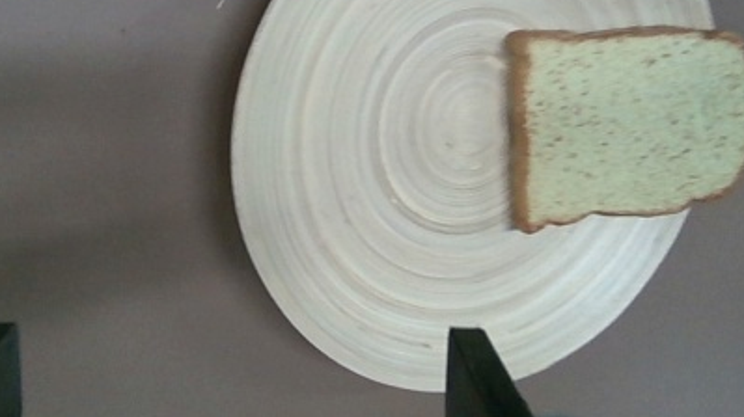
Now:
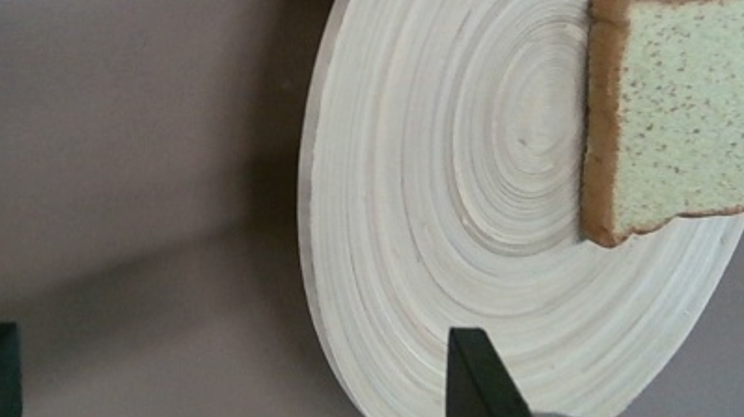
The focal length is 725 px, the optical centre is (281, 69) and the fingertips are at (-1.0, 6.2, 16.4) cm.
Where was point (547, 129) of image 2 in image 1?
[473, 136]
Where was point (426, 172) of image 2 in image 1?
[353, 160]
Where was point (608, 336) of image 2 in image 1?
[537, 307]
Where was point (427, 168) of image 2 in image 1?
[354, 158]
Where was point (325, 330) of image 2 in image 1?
[262, 267]
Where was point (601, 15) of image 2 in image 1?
[513, 50]
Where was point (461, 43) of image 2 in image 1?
[380, 69]
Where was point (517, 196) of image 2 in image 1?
[446, 186]
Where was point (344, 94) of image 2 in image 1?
[262, 100]
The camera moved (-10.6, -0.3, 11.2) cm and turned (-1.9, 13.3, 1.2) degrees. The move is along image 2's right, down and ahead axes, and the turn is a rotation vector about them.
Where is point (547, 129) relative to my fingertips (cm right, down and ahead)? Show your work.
Match in image 1: (473, 136)
Lens distortion: small
Without the rotation = (473, 136) rotated by (1.9, -13.3, -1.2) degrees = (301, 108)
Parallax in x = 301 - 547 = -246 px
Pixels from centre = 301 - 281 = 20 px
Depth = (focal length · move right - pixels from centre · move ahead) / parallax = (725 · (-10.6) - 20 · 11.2) / (-246) = (-7685 - 224) / (-246) = -7909 / (-246) = 32.2 cm
Right of the camera = (x - centre x) · depth / focal length = (547 - 281) · 32.2 / 725 = 11.8 cm
Down from the camera = (y - centre y) · depth / focal length = (129 - 69) · 32.2 / 725 = 2.7 cm
From the fingertips = (right, down, depth) - fingertips = (11.8, 2.7, 32.2) - (-1.0, 6.2, 16.4) = (12.8, -3.5, 15.8) cm
Would closing now pinch that exact spot? no
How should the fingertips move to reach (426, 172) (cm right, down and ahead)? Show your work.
Match in image 1: (353, 160)
Lens distortion: small
Without the rotation = (353, 160) rotated by (1.9, -13.3, -1.2) degrees = (186, 136)
Parallax in x = 186 - 426 = -240 px
Pixels from centre = 186 - 281 = -95 px
Depth = (focal length · move right - pixels from centre · move ahead) / parallax = (725 · (-10.6) - (-95) · 11.2) / (-240) = (-7685 - (-1064)) / (-240) = -6621 / (-240) = 27.6 cm
Right of the camera = (x - centre x) · depth / focal length = (426 - 281) · 27.6 / 725 = 5.5 cm
Down from the camera = (y - centre y) · depth / focal length = (172 - 69) · 27.6 / 725 = 3.9 cm
From the fingertips = (right, down, depth) - fingertips = (5.5, 3.9, 27.6) - (-1.0, 6.2, 16.4) = (6.5, -2.3, 11.2) cm
Would closing now pinch that exact spot? no
